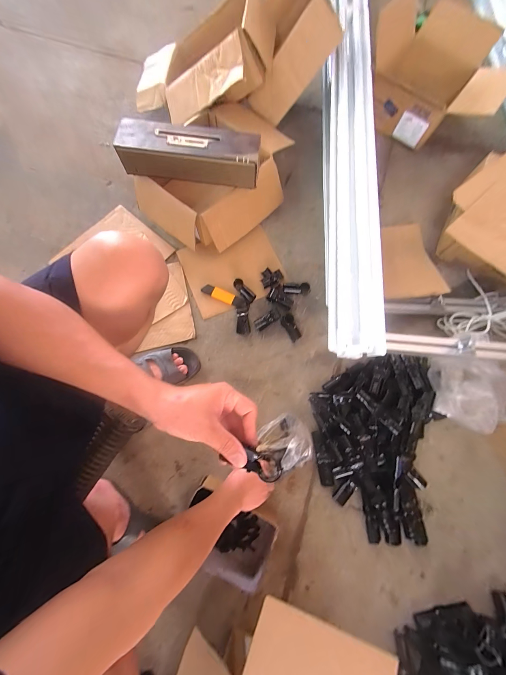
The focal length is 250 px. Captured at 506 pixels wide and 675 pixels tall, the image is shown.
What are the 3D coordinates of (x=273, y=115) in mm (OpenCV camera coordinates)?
(72, -792, 898)

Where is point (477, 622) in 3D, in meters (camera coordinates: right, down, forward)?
(0.504, 0.637, 0.564)

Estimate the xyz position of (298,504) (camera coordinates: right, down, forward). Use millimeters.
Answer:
(113, 419, 630)

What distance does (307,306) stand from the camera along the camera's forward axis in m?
0.784

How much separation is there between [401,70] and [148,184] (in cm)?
117.6

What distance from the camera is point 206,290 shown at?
773 mm

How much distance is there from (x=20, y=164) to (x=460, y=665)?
1.981 m

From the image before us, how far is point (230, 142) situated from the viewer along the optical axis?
2.201 ft

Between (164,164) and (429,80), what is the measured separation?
1.231m

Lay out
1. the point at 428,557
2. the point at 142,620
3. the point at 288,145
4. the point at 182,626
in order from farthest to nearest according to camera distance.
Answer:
the point at 288,145, the point at 428,557, the point at 182,626, the point at 142,620

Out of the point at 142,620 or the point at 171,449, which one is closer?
the point at 142,620

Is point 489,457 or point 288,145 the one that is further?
point 288,145

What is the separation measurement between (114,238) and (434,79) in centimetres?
153.8

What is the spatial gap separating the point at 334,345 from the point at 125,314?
1.353 ft

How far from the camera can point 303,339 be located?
752mm

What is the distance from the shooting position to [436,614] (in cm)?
58.0

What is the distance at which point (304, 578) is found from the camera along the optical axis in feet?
1.950

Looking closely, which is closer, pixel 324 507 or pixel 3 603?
pixel 3 603

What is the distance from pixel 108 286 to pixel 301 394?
54.5 cm

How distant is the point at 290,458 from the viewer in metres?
0.632

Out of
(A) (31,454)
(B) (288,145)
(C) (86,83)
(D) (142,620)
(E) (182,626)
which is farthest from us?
(C) (86,83)

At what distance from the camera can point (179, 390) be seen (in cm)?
31.4

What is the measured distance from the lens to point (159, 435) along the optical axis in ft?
2.185
